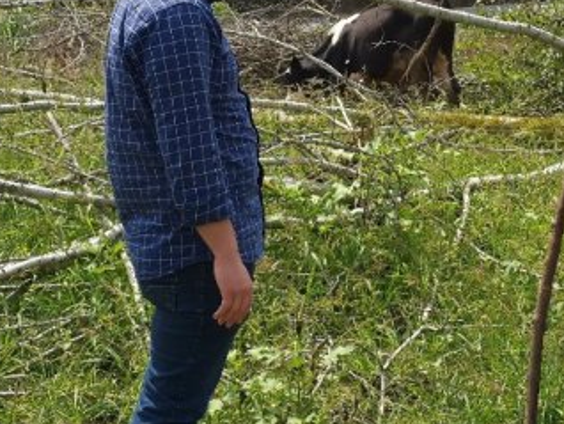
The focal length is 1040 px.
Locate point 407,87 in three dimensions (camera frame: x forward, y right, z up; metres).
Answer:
(9.15, 1.11, 1.10)

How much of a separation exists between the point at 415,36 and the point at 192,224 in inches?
304

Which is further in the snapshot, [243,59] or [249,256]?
[243,59]

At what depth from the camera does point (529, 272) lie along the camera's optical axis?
4.14 metres

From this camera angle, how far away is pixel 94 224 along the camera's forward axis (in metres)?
4.59

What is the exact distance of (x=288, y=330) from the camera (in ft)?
12.7

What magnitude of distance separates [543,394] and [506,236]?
4.40 feet

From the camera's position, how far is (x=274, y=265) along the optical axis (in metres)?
4.10

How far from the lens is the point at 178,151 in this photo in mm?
2183

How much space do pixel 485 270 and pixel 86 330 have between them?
1.58 meters

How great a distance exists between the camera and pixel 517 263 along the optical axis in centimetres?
411

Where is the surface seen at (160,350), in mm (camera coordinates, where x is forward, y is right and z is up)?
(2454, -278, -315)

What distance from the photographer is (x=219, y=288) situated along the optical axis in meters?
2.34

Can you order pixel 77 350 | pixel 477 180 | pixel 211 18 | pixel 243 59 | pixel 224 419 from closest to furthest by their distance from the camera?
1. pixel 211 18
2. pixel 224 419
3. pixel 77 350
4. pixel 477 180
5. pixel 243 59

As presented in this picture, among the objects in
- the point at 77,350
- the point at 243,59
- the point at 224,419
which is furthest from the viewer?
the point at 243,59

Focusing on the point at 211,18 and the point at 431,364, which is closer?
the point at 211,18

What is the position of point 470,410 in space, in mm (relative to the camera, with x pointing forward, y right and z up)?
(3306, 589, -614)

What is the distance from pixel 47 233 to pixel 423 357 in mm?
1845

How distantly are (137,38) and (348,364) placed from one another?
5.61 feet

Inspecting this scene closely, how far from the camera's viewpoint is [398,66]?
30.6 ft

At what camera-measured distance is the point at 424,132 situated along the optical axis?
4823 mm

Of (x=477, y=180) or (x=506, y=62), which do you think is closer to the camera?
(x=477, y=180)

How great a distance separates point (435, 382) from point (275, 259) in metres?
0.95
